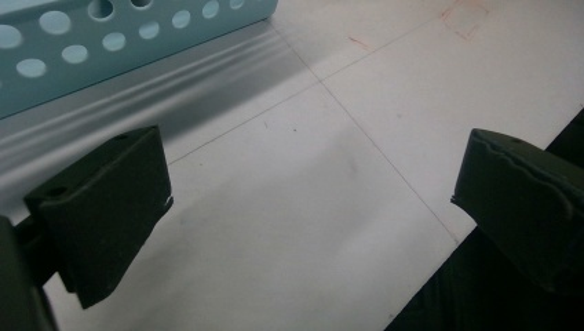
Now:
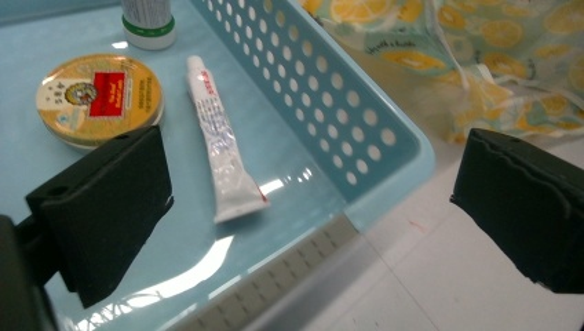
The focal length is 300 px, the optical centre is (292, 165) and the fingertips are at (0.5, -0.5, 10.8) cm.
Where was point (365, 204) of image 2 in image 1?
out of view
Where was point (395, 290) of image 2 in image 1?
[324, 100]
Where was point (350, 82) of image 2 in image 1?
out of view
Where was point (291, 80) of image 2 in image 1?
out of view
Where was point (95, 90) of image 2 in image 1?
out of view
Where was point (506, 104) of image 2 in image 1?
out of view
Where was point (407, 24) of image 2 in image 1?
out of view
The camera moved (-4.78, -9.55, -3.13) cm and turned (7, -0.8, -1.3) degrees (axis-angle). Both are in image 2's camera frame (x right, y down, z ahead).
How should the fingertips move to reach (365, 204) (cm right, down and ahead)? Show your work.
Same point in image 1: out of view, so can't triangulate
Depth ≈ 12.3 cm
Right of the camera = (x − centre x) × depth / focal length = (365 − 292) × 12.3 / 300 = 3.0 cm
Down from the camera = (y − centre y) × depth / focal length = (204 − 165) × 12.3 / 300 = 1.6 cm
From the fingertips = (right, down, depth) − fingertips = (3.0, 1.6, 12.3) − (0.5, -0.5, 10.8) = (2.5, 2.1, 1.5) cm
Would closing now pinch that exact spot? no
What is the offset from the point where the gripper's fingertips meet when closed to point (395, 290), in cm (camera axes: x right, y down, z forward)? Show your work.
Same point in image 1: (324, 100)
Lens distortion: small
Without the rotation = (324, 100) rotated by (-7, 0.8, 1.3) degrees = (329, 138)
Shift in y = 138 − 290 = -152 px
Pixels from centre = 138 − 165 = -27 px
Depth = (focal length × move down − pixels from centre × move ahead) / shift = (300 × (-9.55) − (-27) × (-3.13)) / (-152) = (-2865 − 84.51) / (-152) = -2949.51 / (-152) = 19.4 cm
Right of the camera = (x − centre x) × depth / focal length = (395 − 292) × 19.4 / 300 = 6.7 cm
Down from the camera = (y − centre y) × depth / focal length = (290 − 165) × 19.4 / 300 = 8.1 cm
From the fingertips = (right, down, depth) − fingertips = (6.7, 8.1, 19.4) − (0.5, -0.5, 10.8) = (6.2, 8.6, 8.6) cm
Would closing now pinch that exact spot? no
